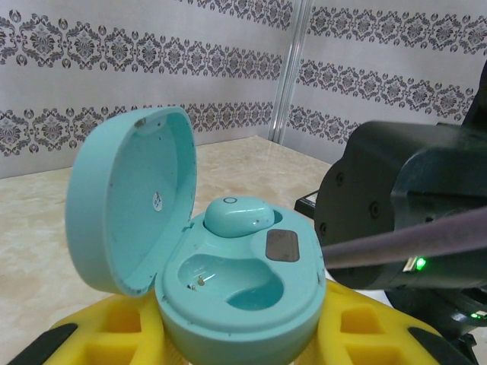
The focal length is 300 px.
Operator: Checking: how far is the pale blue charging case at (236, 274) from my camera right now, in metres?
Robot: Approximately 0.074 metres.
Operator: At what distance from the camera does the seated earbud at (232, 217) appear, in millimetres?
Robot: Approximately 85 millimetres.
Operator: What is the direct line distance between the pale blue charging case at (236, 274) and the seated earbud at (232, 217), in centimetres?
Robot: Approximately 1.7 centimetres.
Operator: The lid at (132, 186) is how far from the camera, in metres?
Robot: Approximately 0.074 metres.
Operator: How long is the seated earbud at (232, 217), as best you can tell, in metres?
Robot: Approximately 0.021 metres.
